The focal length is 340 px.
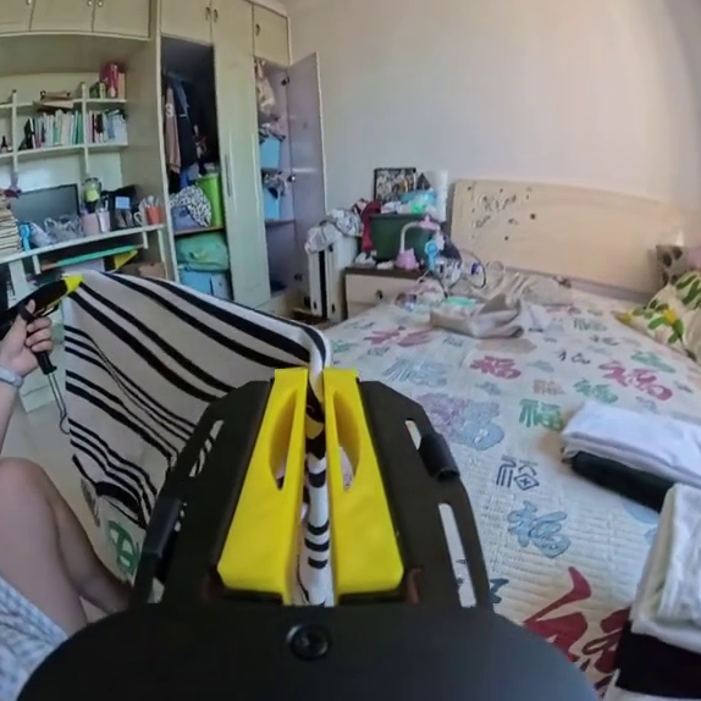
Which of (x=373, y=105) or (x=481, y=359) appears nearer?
(x=481, y=359)

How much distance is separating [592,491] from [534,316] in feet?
2.782

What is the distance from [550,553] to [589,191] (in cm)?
223.6

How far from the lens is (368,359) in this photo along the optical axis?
0.927m

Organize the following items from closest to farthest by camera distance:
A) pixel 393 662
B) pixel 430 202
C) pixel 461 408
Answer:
pixel 393 662, pixel 461 408, pixel 430 202

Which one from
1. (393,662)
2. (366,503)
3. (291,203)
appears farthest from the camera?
(291,203)

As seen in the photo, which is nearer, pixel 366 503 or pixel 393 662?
pixel 393 662

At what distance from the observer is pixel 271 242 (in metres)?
3.050

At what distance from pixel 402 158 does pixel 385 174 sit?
7.12 inches

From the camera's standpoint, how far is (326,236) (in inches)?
91.84

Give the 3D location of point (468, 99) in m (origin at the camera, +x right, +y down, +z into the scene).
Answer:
(0.844, -1.731, 1.966)

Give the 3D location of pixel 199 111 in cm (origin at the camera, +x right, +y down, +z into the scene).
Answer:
(-109.8, -186.1, 212.4)

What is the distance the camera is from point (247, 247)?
105.62 inches

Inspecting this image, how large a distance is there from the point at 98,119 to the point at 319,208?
1.983 m

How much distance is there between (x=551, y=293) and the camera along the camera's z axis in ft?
5.099

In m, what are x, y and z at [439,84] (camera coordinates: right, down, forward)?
(0.671, -1.898, 2.026)

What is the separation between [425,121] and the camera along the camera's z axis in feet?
7.151

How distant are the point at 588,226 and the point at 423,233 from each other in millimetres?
1062

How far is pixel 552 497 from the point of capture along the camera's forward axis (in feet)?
1.400

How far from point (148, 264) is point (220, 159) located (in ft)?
3.194

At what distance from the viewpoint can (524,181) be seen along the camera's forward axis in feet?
6.456

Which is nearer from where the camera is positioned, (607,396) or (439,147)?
(607,396)

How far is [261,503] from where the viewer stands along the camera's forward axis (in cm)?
6.9
